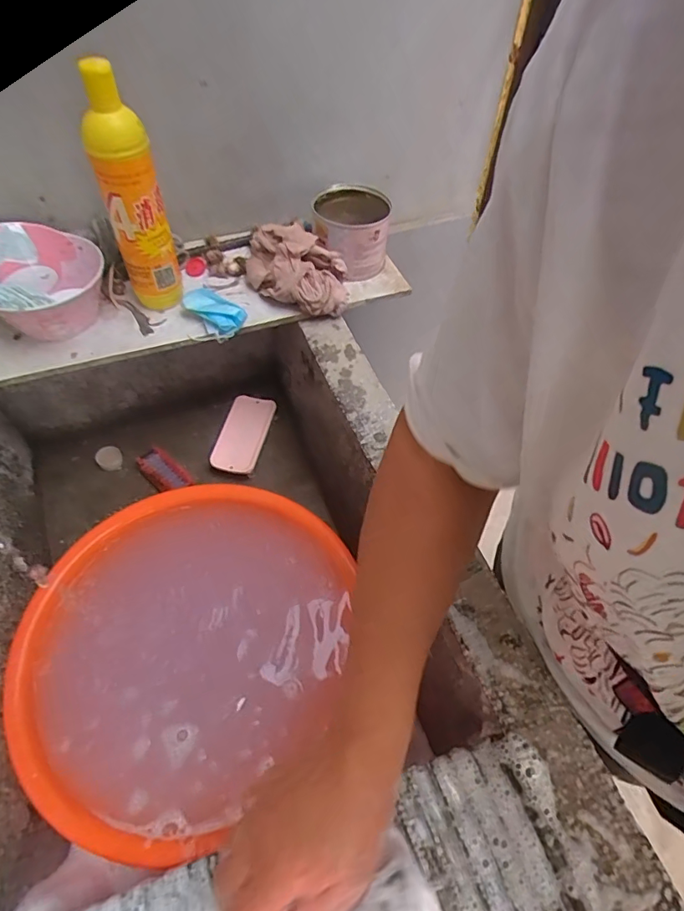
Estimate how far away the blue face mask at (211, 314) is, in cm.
59.6
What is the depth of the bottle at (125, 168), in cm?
52.5
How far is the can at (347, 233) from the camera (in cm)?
65.3
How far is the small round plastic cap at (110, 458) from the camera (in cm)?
73.9
